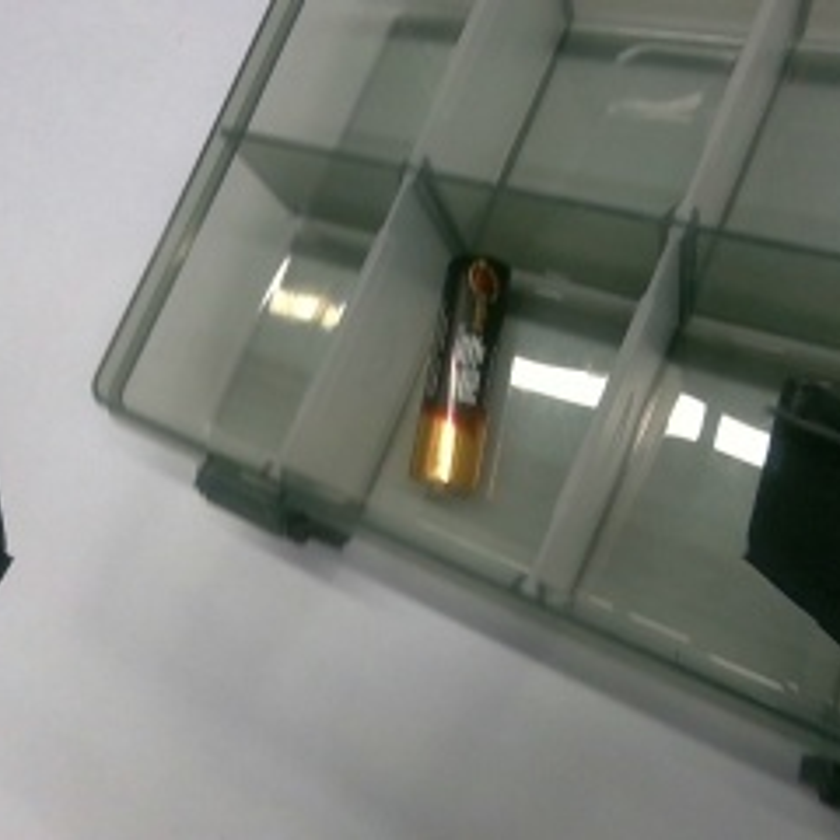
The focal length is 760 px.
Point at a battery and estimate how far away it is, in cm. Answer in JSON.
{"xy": [474, 288], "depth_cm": 16.4}
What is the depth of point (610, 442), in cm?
13.1
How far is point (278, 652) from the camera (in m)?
0.17
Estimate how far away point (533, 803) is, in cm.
14.5
